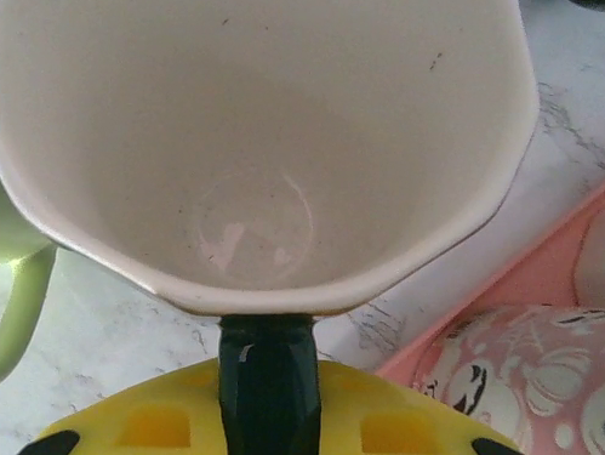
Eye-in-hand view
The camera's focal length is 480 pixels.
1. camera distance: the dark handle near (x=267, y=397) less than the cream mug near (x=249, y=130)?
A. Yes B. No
A.
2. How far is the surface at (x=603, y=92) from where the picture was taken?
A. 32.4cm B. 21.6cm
B.
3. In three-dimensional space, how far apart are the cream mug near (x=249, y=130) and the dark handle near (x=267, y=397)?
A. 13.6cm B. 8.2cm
B.
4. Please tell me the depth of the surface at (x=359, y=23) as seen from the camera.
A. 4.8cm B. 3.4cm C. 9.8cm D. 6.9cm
C.
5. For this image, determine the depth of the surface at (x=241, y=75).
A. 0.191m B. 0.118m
B.
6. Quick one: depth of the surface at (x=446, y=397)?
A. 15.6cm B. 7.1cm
A.
